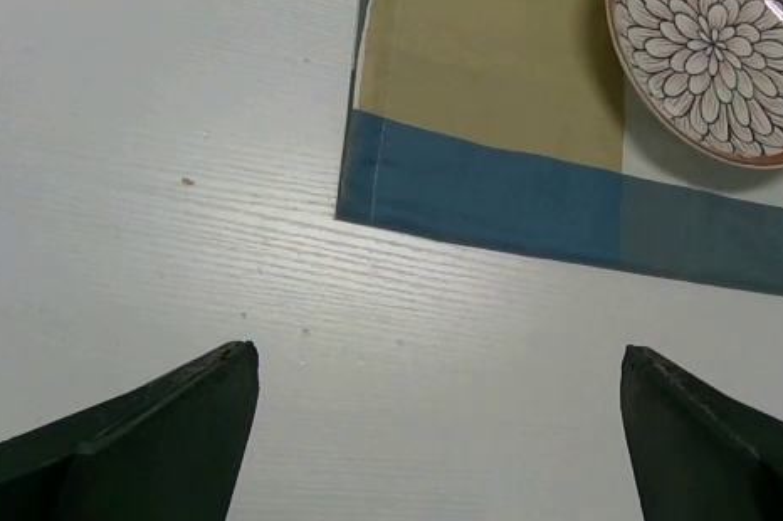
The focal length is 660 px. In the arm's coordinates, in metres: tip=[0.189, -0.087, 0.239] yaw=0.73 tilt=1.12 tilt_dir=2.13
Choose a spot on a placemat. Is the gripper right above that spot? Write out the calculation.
Placemat: at (499, 135)
Where the gripper would land: (316, 395)
Error right in the picture ≈ 0.105 m
Error up in the picture ≈ 0.165 m
Picture right, in the arm's axes = (cos(yaw), sin(yaw)) = (cos(0.73), sin(0.73)) = (0.745, 0.667)
Picture up, in the arm's axes = (-sin(yaw), cos(yaw)) = (-0.667, 0.745)
Move = error right · picture right + error up · picture up = 0.105 · (0.745, 0.667) + 0.165 · (-0.667, 0.745) = (-0.032, 0.193) m
Goal = tip + move = (0.189, -0.087) + (-0.032, 0.193) = (0.157, 0.106) m
Length of the move = √((-0.032)² + 0.193²) = 0.196 m
Lined up (within 0.02 m)? 0.196 ≥ 0.02, so no
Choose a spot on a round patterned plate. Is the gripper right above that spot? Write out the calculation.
Round patterned plate: at (731, 31)
Where the gripper would land: (316, 395)
Error right in the picture ≈ 0.283 m
Error up in the picture ≈ 0.269 m
Picture right, in the arm's axes = (cos(yaw), sin(yaw)) = (cos(0.73), sin(0.73)) = (0.745, 0.667)
Picture up, in the arm's axes = (-sin(yaw), cos(yaw)) = (-0.667, 0.745)
Move = error right · picture right + error up · picture up = 0.283 · (0.745, 0.667) + 0.269 · (-0.667, 0.745) = (0.031, 0.389) m
Goal = tip + move = (0.189, -0.087) + (0.031, 0.389) = (0.220, 0.302) m
Length of the move = √(0.031² + 0.389²) = 0.390 m
Lined up (within 0.02 m)? 0.390 ≥ 0.02, so no
